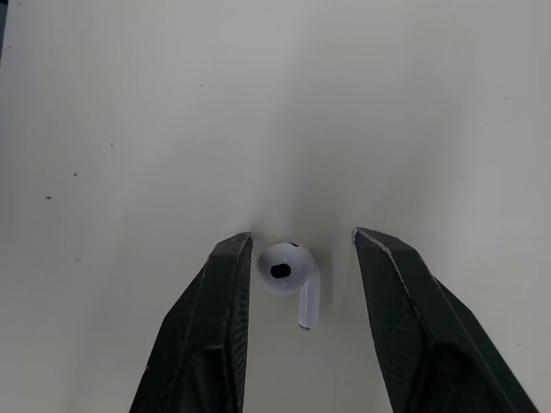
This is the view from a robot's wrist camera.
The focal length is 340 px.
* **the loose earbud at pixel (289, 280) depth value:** 0.101 m
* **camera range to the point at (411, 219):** 0.103 m
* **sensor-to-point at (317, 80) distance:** 0.097 m
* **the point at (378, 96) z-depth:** 0.097 m
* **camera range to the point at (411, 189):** 0.101 m
